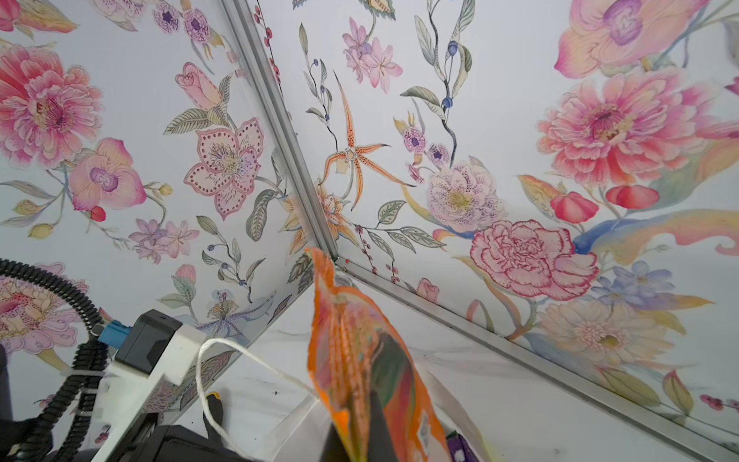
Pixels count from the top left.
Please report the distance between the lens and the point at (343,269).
Looks like 77 centimeters.
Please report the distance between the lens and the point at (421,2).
Looks like 34 centimeters.
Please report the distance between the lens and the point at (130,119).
Looks like 44 centimeters.
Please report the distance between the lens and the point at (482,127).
Looks like 38 centimeters.
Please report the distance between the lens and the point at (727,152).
Looks like 26 centimeters.
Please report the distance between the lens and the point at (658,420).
Looks like 43 centimeters.
